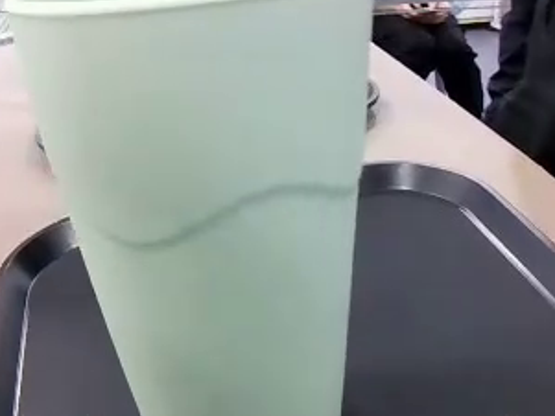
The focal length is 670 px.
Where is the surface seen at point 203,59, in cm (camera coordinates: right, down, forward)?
(-1.4, -2.9, 12.7)

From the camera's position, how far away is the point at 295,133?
0.142 m

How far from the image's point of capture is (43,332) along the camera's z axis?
0.977 ft

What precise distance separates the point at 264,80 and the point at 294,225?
3.7cm

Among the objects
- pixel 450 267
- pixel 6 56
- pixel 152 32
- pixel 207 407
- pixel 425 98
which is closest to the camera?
pixel 152 32

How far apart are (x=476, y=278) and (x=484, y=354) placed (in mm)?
55

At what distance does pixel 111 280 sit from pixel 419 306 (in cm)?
16.5

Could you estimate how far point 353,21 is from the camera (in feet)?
0.460

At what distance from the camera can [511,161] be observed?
42.1 centimetres

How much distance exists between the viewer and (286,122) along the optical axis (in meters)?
0.140

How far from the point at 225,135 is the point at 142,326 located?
0.200ft

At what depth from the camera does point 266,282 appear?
0.158 metres

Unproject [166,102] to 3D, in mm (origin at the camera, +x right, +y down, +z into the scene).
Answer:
(-22, -21, 131)

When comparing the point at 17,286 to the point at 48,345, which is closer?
the point at 48,345

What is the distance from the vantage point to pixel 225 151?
13.8 centimetres

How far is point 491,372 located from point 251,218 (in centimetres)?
14.7

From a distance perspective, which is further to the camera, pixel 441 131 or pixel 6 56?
pixel 6 56

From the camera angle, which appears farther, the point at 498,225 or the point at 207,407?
the point at 498,225

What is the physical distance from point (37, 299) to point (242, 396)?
0.184 m

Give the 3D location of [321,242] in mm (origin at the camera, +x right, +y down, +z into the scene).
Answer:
(11, 8, 163)

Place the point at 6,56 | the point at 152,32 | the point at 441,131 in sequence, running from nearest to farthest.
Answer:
the point at 152,32 → the point at 441,131 → the point at 6,56

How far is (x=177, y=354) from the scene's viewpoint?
0.169 meters

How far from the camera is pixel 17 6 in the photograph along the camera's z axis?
5.39 inches
